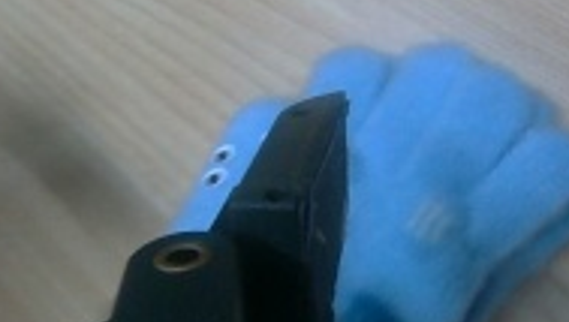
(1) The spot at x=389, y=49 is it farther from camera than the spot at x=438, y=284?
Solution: Yes
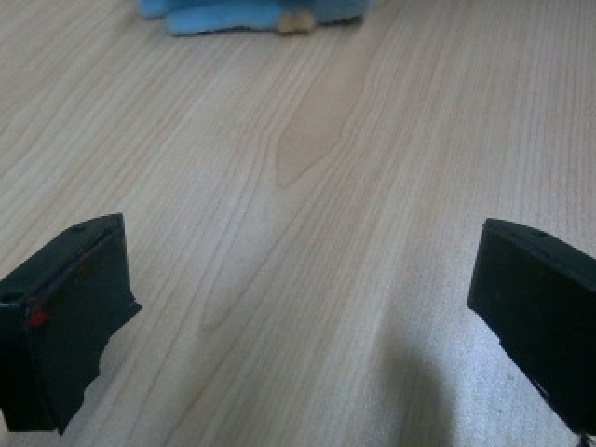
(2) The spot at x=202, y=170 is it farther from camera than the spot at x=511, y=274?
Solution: Yes
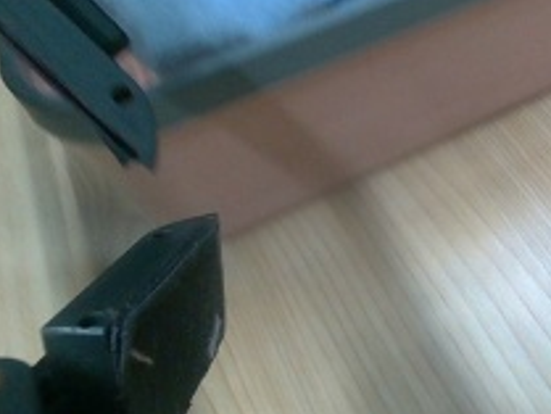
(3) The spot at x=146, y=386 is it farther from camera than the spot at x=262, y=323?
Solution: No
